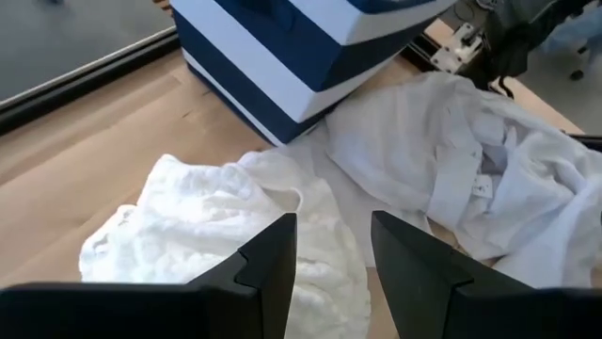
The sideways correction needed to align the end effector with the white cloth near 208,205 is 10 cm left.
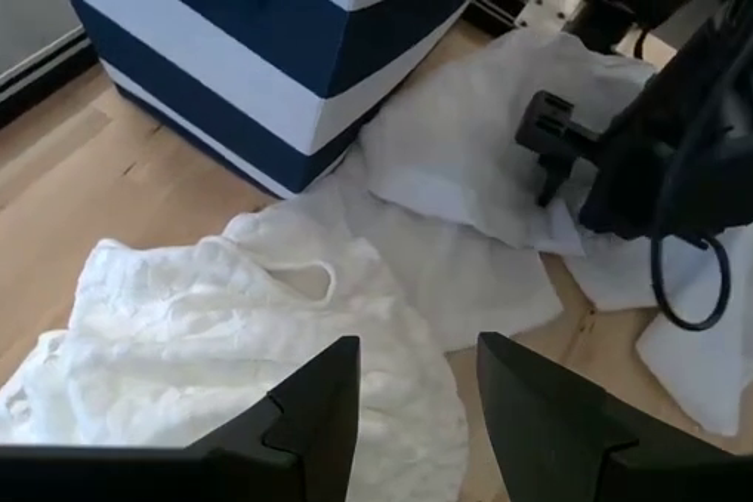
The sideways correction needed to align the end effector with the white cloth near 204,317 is 11 cm left.
